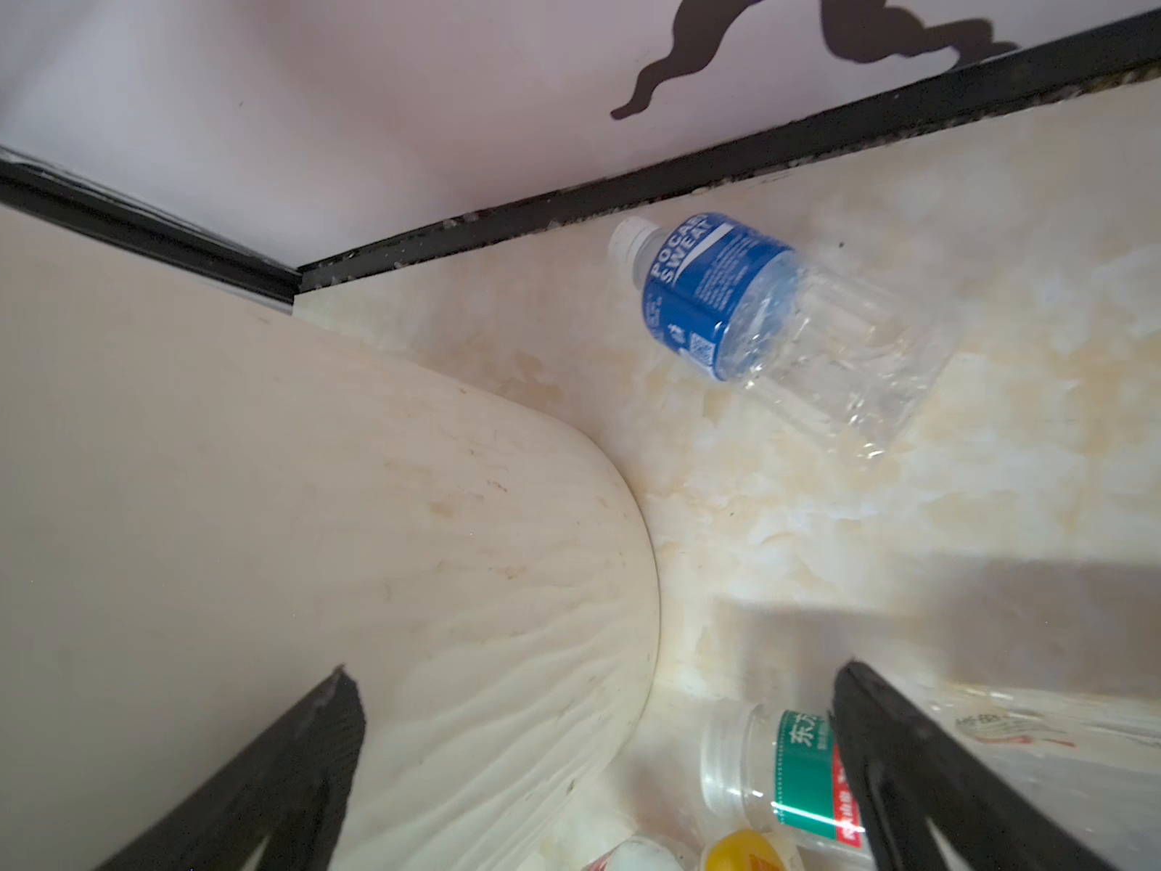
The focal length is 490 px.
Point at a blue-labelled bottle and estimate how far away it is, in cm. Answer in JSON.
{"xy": [830, 346], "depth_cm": 23.7}
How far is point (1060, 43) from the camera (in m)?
0.219
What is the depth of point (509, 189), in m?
0.383
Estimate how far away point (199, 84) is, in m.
0.310
